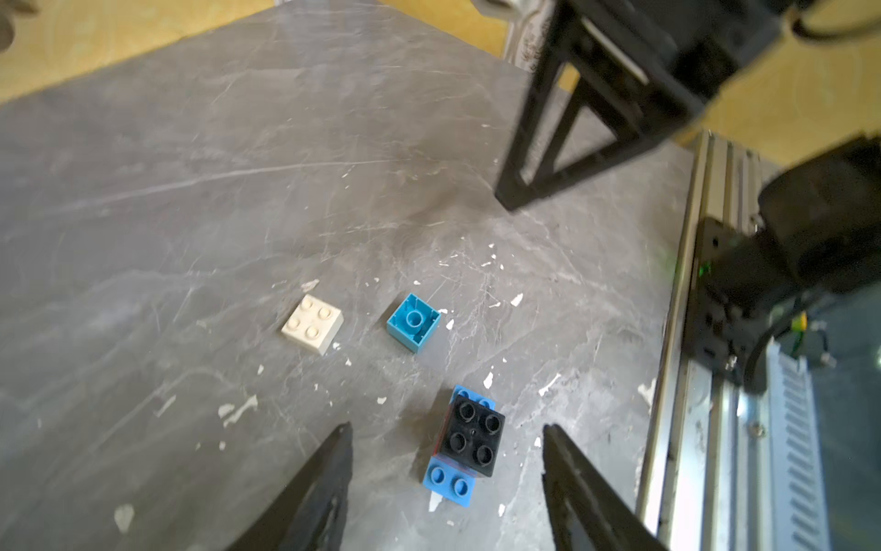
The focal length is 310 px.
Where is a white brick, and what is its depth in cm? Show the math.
Pixel: (311, 325)
Endpoints: (291, 312), (335, 334)
Apparent size = √((335 - 291)² + (334 - 312)²) = 49 px
True size ≈ 3.6 cm
Depth = focal length · true size / apparent size = 310 · 3.6 / 49 = 22.8 cm
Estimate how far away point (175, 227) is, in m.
0.279
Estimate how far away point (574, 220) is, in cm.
36.1
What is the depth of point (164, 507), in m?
0.184
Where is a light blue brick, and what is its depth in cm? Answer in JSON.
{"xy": [413, 323], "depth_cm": 25.3}
